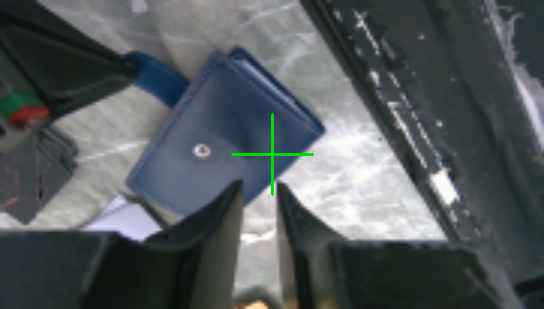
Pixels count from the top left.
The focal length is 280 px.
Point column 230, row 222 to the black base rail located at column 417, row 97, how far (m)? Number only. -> 0.131
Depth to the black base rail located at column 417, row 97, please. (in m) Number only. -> 0.162
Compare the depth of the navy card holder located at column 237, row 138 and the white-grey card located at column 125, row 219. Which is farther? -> white-grey card
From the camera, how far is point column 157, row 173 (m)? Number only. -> 0.174
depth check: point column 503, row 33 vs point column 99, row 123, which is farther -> point column 99, row 123
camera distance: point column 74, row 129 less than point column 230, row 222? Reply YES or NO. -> NO.
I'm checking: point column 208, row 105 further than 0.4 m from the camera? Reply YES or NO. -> NO.
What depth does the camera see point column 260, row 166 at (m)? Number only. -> 0.171
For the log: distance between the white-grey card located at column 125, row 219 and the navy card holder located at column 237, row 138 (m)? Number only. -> 0.126
